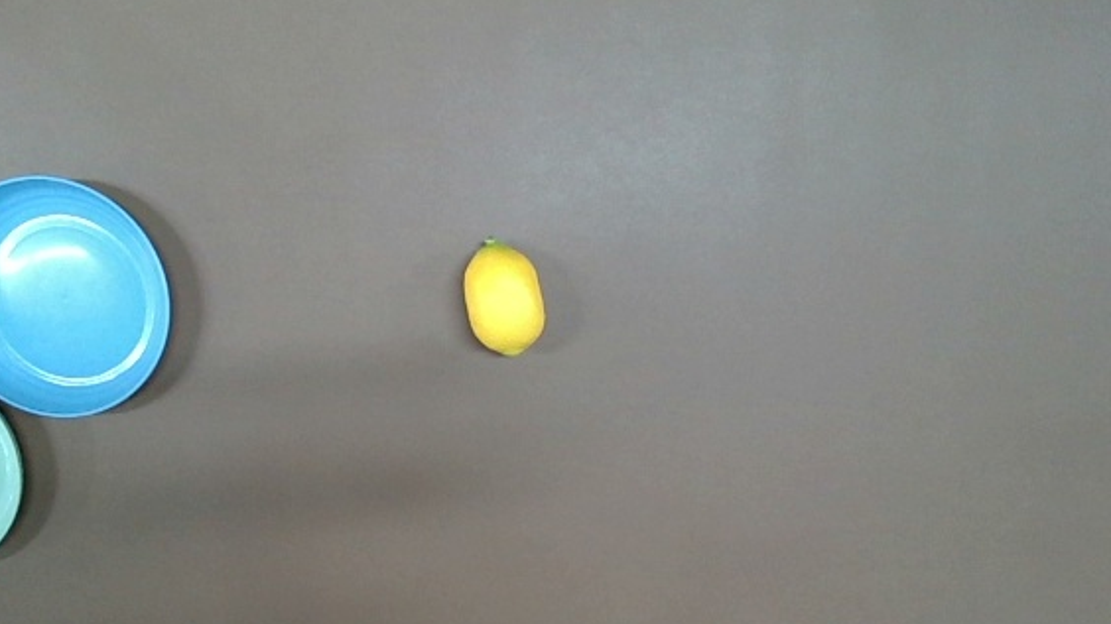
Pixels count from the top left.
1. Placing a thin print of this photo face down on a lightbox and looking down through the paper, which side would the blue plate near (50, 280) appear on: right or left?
right
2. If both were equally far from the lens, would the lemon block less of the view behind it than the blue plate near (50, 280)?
yes
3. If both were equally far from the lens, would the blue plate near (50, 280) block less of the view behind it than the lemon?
no
